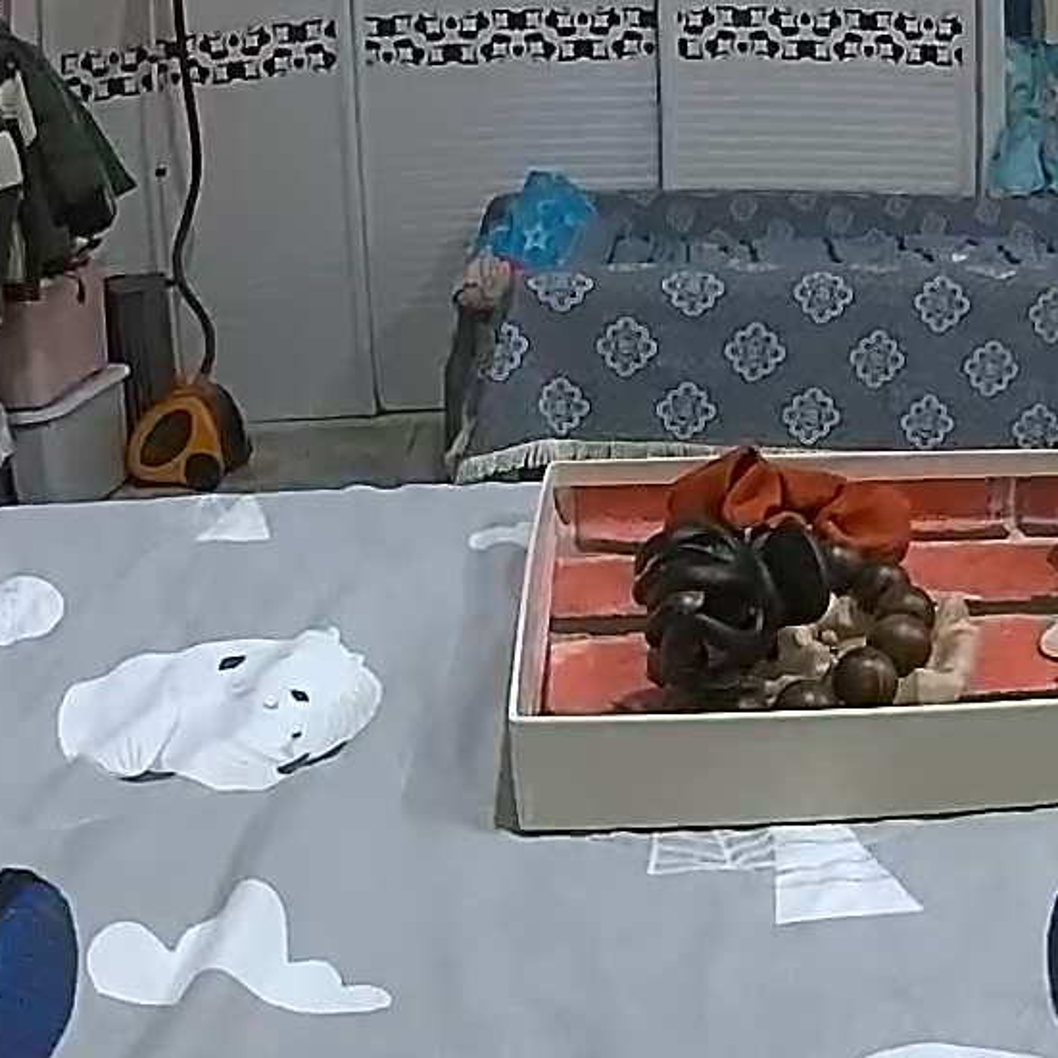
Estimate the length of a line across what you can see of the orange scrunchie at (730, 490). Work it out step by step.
Actual span ≈ 9.4 cm
Edges: (675, 481), (911, 517)
Span in pixels = √((911 − 675)² + (517 − 481)²) = 239 px
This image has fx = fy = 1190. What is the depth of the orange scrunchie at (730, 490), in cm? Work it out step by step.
Depth = focal length × actual span / span in pixels = 1190 × 9.4 / 239 = 46.8 cm
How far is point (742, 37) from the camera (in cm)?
336.7
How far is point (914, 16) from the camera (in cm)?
332.4
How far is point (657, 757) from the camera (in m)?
0.305
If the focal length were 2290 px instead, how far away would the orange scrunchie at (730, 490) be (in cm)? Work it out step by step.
Depth = focal length × actual span / span in pixels = 2290 × 9.4 / 239 = 90.1 cm
